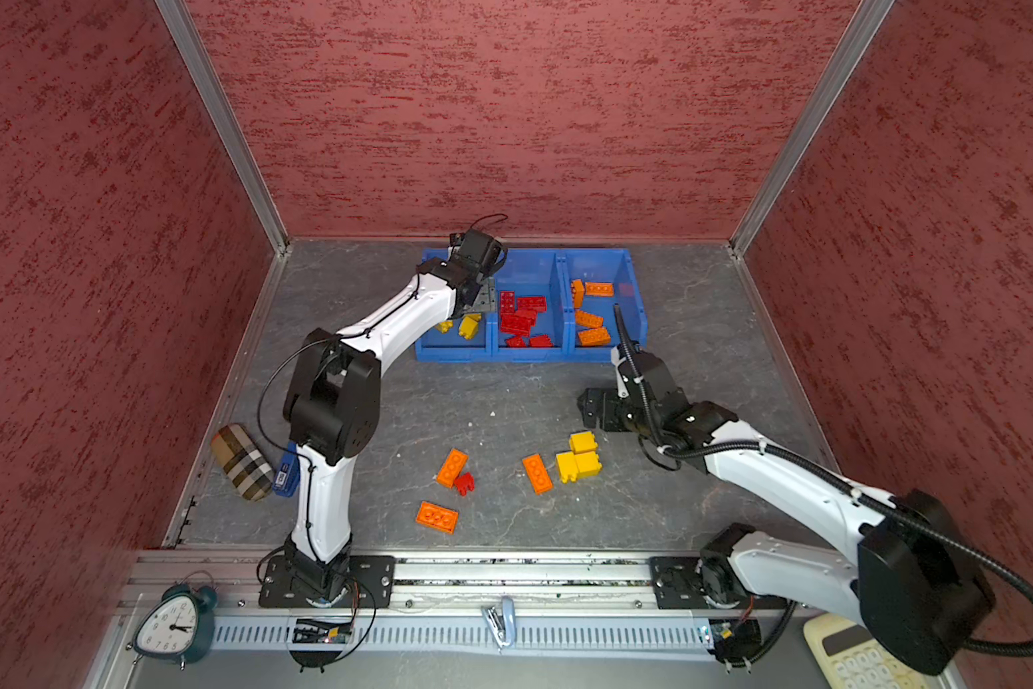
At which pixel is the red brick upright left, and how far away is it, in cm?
(531, 304), 109.2 cm
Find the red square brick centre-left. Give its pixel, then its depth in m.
(518, 317), 1.064 m
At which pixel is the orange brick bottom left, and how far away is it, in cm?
(441, 519), 80.9 cm
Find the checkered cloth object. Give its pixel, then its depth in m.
(254, 477), 0.836 m
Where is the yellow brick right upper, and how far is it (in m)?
(581, 442), 0.883 m
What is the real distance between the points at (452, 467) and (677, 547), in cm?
40.1
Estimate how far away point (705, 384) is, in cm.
99.0
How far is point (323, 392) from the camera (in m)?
0.552
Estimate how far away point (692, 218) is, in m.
1.211
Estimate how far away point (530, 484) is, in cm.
85.3
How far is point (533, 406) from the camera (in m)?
0.956
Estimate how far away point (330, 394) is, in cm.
54.9
